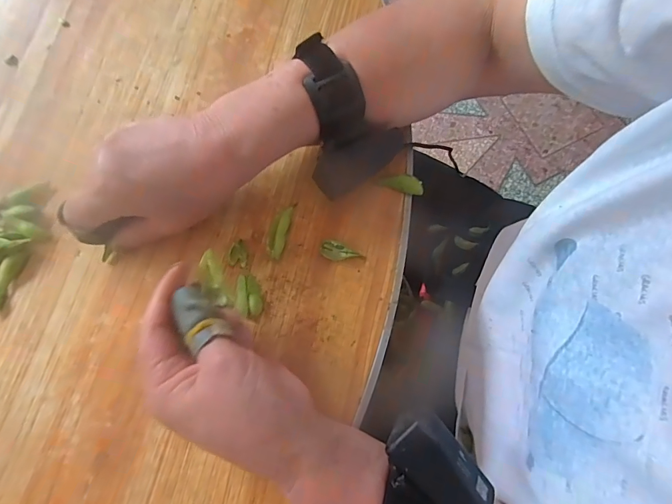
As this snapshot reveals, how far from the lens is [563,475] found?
22.3 centimetres

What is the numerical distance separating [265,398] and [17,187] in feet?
0.880

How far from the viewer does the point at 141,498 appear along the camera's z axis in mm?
270

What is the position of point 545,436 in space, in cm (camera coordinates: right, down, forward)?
(12.8, 11.2, 24.5)

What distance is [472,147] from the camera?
3.710 ft

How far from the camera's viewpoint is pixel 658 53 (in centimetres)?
20.8

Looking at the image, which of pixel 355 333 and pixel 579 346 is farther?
pixel 355 333

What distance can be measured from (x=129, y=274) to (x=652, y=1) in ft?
1.186

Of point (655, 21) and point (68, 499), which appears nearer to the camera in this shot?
point (655, 21)

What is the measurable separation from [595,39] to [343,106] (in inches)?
6.00

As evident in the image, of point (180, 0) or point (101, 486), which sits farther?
point (180, 0)

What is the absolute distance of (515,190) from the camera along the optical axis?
110.5cm

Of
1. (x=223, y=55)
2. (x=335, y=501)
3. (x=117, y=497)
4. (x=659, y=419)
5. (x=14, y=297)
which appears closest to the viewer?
(x=659, y=419)

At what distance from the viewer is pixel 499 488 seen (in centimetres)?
29.5

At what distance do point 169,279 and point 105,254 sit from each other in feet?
0.315

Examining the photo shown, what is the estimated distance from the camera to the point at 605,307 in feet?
0.766

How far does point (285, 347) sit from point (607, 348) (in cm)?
20.6

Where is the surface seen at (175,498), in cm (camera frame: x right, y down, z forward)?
(-10.6, 16.3, 27.2)

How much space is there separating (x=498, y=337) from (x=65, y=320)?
1.103 ft

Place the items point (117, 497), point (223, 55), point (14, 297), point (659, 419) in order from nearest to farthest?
point (659, 419), point (117, 497), point (14, 297), point (223, 55)

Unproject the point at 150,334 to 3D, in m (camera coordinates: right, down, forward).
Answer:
(-0.107, 0.048, 0.237)

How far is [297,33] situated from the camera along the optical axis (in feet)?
1.208

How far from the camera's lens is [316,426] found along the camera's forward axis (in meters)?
0.240
